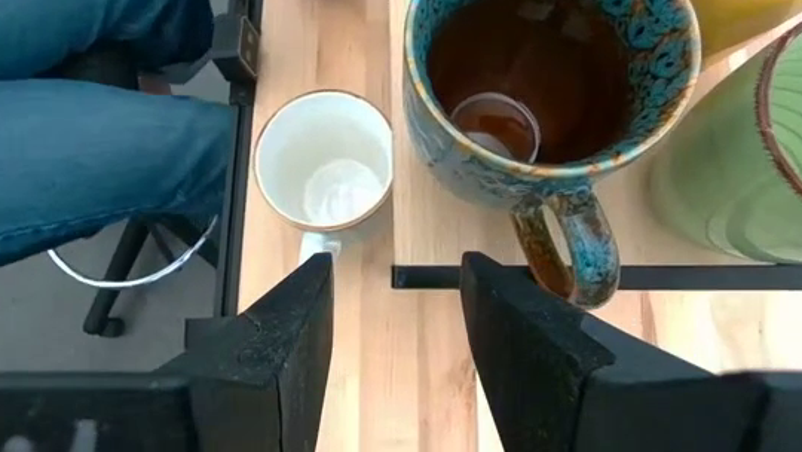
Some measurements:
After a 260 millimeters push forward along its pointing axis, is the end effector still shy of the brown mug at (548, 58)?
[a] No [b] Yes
[a]
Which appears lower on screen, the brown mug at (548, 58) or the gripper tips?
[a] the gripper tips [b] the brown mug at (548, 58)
[a]
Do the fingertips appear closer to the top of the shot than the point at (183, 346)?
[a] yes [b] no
[a]
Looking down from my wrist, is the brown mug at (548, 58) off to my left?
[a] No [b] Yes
[a]
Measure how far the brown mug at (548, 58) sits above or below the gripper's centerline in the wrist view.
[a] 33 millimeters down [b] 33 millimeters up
[b]
